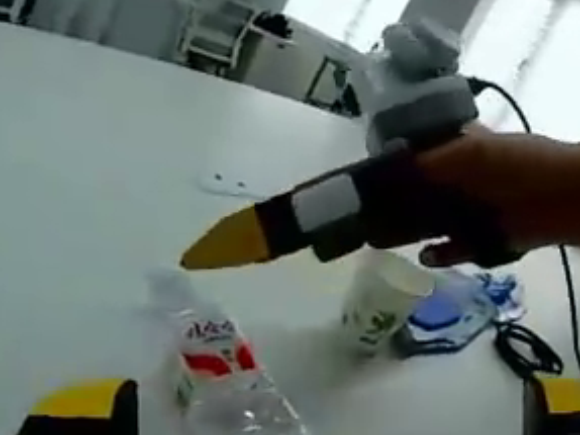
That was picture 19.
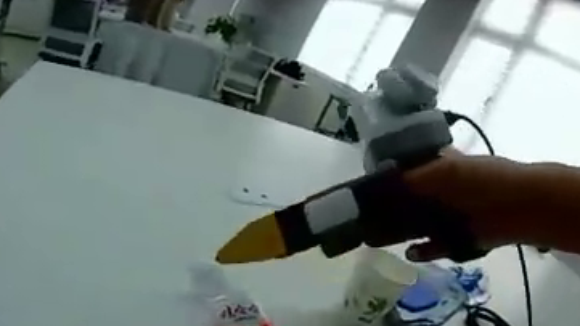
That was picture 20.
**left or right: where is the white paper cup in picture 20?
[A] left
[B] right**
B

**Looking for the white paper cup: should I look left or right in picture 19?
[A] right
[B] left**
A

